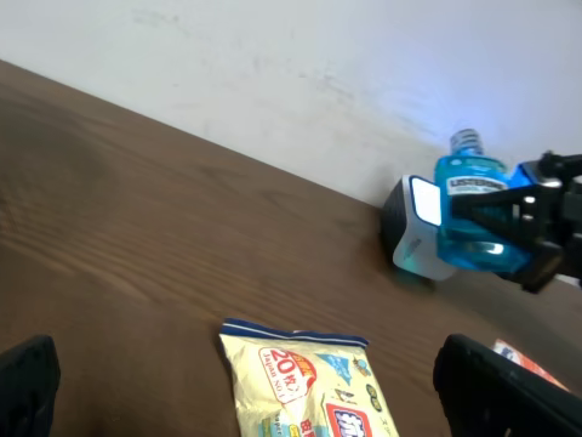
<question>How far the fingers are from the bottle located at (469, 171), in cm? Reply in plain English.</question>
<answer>40.0 cm away.</answer>
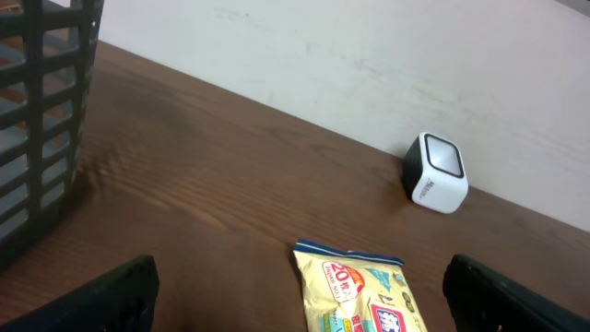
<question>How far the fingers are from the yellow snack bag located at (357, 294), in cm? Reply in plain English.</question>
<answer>18.9 cm away.</answer>
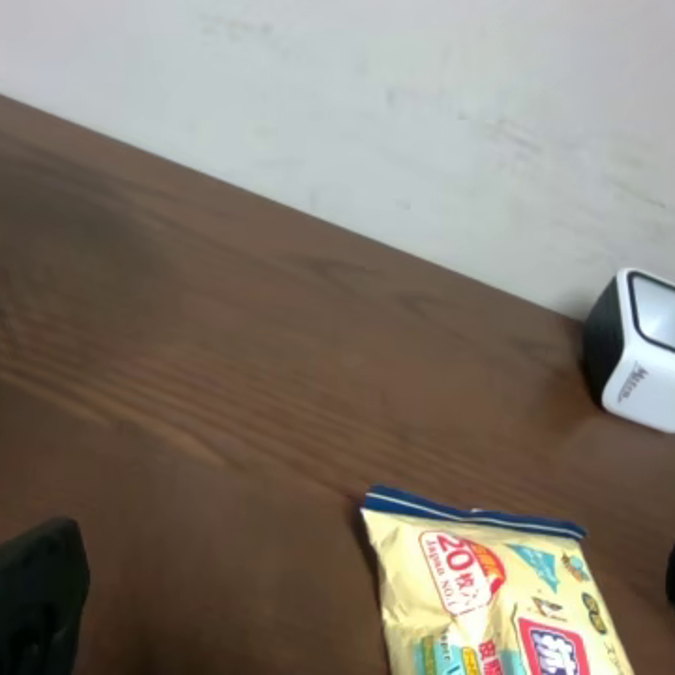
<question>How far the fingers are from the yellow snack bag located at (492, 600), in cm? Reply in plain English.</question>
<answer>18.8 cm away.</answer>
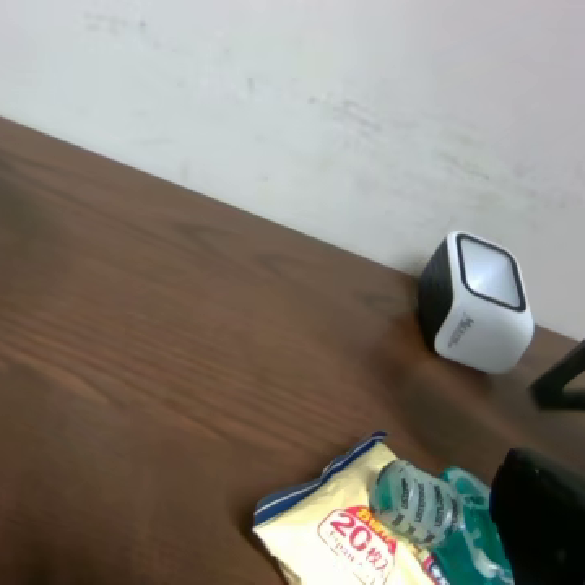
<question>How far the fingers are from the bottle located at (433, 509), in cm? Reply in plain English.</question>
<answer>20.1 cm away.</answer>
